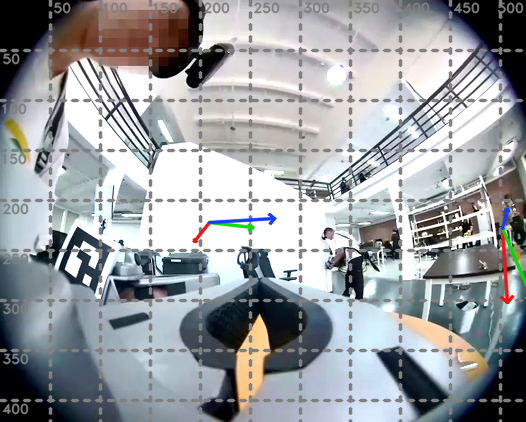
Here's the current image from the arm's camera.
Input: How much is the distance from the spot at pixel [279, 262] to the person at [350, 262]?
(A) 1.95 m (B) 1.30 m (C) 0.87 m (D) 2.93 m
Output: B
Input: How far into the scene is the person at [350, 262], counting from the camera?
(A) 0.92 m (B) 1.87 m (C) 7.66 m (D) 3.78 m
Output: B
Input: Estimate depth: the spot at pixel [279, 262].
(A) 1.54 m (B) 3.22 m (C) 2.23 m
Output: C
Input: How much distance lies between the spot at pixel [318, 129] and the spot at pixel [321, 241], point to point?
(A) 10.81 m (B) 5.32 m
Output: B
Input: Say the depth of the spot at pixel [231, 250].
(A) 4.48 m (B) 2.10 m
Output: B
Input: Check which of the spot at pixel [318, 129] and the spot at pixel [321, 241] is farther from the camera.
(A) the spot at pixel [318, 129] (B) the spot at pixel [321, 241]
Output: A
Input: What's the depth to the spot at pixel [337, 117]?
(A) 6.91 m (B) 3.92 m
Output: B
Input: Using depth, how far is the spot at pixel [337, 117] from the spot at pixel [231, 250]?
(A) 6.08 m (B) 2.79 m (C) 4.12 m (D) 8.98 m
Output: A
